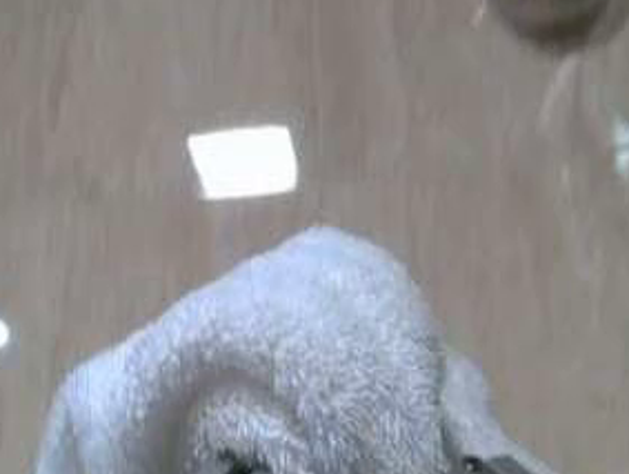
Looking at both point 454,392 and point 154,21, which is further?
point 154,21

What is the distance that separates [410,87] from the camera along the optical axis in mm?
435

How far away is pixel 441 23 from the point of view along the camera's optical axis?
0.449 metres

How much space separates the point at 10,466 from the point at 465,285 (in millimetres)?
252

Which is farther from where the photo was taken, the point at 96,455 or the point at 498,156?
the point at 498,156

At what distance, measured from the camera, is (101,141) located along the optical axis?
0.437m

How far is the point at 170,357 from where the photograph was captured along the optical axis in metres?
0.166

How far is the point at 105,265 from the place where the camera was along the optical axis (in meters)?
0.412

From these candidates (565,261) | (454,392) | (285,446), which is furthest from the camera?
(565,261)

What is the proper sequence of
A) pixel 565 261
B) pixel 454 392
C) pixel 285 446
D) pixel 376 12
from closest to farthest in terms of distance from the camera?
pixel 285 446 → pixel 454 392 → pixel 565 261 → pixel 376 12

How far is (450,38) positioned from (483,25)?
0.022 m

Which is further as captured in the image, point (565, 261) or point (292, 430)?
point (565, 261)

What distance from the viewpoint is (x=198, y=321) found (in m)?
0.167

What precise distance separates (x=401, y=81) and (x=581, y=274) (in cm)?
13.4

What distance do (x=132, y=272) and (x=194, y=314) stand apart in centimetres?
25.2

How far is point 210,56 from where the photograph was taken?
0.452 meters

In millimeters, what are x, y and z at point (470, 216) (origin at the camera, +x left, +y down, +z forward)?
(-87, -9, 406)

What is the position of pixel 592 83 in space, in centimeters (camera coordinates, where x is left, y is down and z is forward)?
(-16.5, -6.9, 42.7)

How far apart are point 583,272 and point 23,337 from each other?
30.9 centimetres

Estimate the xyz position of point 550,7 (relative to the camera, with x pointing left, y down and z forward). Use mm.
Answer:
(-143, -105, 436)

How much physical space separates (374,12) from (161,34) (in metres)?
0.137

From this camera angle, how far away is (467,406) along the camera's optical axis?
0.187 metres

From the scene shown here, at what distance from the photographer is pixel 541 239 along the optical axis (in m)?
0.399
